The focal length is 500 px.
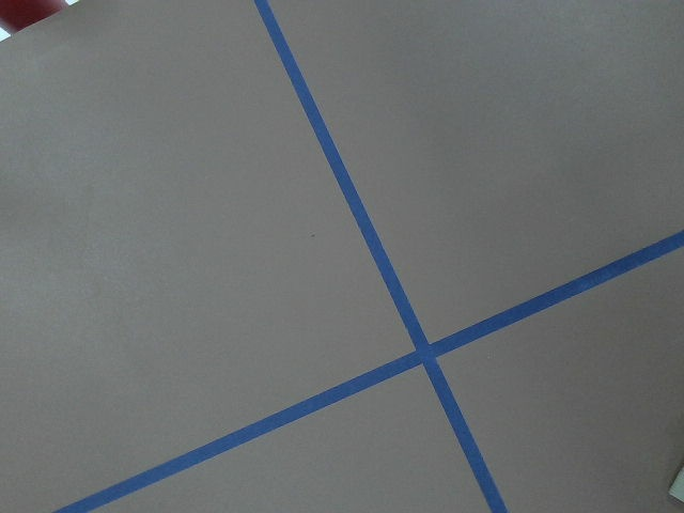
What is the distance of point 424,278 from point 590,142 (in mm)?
155

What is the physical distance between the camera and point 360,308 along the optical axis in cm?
36.1

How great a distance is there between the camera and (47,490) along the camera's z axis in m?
0.37

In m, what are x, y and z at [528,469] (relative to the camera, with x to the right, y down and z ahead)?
(0.124, 0.140, 0.330)

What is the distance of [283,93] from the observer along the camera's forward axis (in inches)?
15.52

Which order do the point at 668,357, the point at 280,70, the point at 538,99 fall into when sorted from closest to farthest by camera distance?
the point at 668,357, the point at 538,99, the point at 280,70

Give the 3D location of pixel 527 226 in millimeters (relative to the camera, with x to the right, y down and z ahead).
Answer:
(132, -24, 355)

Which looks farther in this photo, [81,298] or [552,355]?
[81,298]

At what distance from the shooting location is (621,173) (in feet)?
1.16

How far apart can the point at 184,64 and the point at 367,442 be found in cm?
33.0

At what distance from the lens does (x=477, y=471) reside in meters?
0.33

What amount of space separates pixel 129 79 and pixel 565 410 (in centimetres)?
42.0

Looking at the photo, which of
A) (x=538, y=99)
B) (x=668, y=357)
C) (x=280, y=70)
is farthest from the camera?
(x=280, y=70)

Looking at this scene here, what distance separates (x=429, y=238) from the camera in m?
0.36

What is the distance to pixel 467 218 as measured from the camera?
36.1 cm

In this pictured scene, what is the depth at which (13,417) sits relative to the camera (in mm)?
380

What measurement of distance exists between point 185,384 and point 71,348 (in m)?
0.10

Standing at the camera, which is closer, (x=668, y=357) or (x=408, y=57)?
(x=668, y=357)

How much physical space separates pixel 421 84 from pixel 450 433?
25.7 centimetres

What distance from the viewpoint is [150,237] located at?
1.277 feet

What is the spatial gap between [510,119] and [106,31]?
343mm

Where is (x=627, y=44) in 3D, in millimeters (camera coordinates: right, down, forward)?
(212, -160, 367)

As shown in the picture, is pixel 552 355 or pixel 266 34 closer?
pixel 552 355
